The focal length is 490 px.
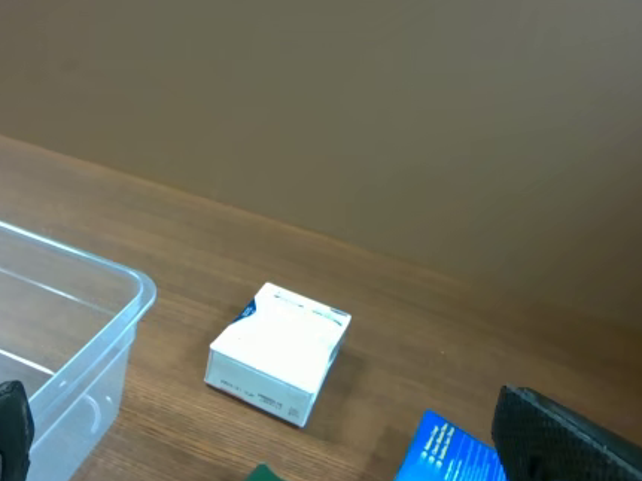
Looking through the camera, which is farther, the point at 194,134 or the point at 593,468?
the point at 194,134

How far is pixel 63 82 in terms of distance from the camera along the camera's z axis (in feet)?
1.972

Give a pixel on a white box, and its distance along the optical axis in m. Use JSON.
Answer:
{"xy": [280, 353], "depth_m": 0.344}

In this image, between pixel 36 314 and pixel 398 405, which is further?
pixel 398 405

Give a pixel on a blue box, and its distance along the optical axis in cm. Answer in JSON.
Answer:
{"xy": [446, 463], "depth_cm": 30.6}

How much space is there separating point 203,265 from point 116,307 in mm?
213

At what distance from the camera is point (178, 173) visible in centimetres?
63.2

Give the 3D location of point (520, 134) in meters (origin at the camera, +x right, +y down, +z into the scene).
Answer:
(0.219, -0.118, 0.554)

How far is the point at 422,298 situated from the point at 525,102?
0.241 m

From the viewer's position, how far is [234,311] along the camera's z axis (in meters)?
0.433

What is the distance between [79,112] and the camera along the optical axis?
2.018 ft

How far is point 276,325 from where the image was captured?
0.371 meters

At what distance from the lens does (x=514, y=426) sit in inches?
3.67

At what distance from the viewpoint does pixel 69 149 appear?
64.1 cm

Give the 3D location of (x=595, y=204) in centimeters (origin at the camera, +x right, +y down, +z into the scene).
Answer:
(30.9, -4.1, 57.6)

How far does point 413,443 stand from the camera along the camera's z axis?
1.034ft

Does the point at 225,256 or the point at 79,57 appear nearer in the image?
the point at 225,256

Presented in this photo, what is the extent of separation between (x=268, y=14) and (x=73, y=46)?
25.9cm

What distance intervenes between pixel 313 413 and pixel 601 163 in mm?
427
